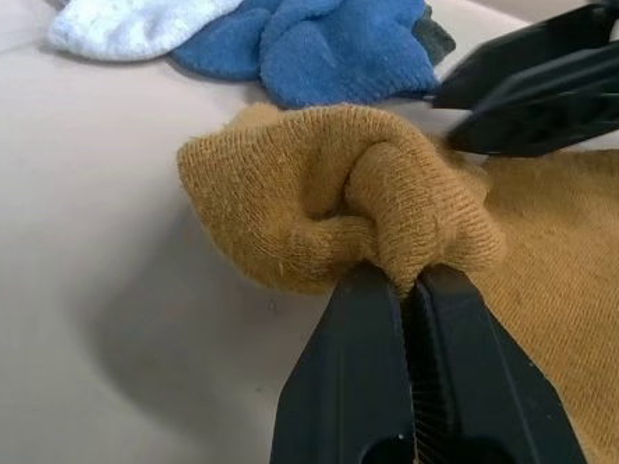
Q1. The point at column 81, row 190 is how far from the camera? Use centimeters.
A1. 18.7 centimetres.

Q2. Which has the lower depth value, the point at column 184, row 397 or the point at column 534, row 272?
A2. The point at column 184, row 397.

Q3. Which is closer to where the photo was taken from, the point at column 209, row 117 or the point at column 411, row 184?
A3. The point at column 411, row 184.

